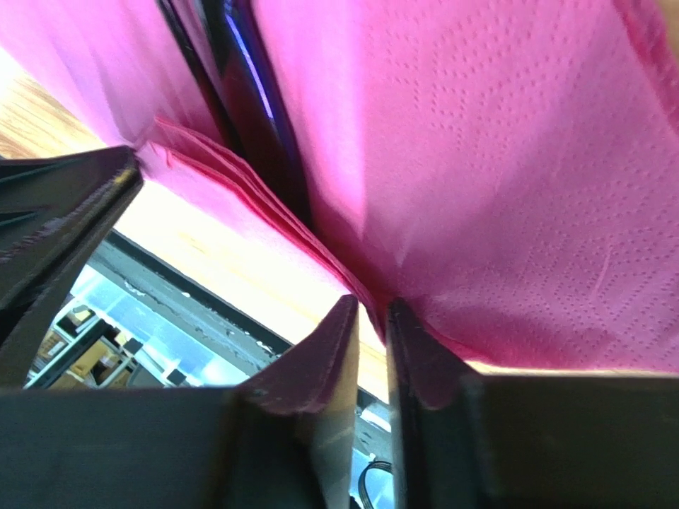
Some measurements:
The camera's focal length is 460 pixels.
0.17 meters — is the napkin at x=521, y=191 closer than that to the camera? yes
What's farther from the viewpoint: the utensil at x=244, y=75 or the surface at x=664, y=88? The farther one is the utensil at x=244, y=75.
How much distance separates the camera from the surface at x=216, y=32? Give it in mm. Looks like 105 millimeters.
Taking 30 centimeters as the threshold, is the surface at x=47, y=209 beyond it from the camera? no
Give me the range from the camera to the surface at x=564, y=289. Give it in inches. Somewhere near 3.8 inches.
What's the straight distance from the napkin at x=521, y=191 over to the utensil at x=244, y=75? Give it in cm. About 7.0 centimeters, straight-line.
